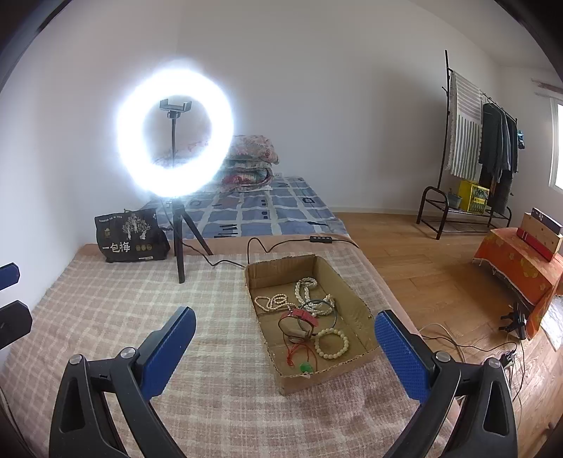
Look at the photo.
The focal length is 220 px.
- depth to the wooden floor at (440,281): 39.2 inches
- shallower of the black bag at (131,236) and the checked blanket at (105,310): The checked blanket
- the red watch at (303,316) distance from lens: 12.6 inches
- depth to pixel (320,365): 11.7 inches
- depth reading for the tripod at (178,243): 18.8 inches
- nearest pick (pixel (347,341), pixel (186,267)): Pixel (347,341)
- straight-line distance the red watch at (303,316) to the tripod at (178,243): 13.5 inches
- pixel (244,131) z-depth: 57.6 inches
